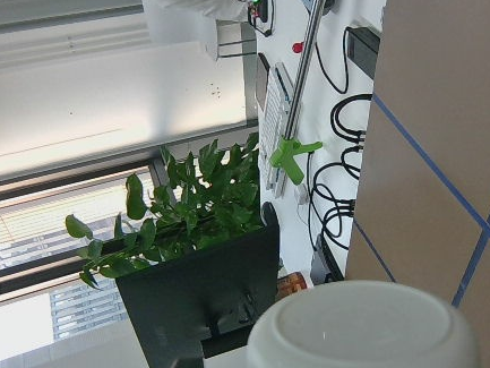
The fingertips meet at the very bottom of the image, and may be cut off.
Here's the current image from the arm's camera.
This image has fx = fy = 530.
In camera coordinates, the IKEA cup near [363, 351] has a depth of 0.123 meters.
